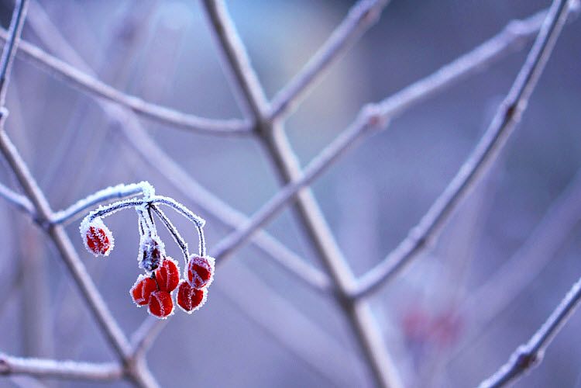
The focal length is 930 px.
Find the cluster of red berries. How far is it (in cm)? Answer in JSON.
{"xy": [157, 271], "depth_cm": 24.0}
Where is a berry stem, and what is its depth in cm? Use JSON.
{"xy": [104, 198], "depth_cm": 22.9}
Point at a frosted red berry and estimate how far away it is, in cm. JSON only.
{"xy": [97, 237], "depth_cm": 23.8}
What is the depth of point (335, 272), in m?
0.357
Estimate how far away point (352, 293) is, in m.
0.357
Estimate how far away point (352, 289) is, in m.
0.360
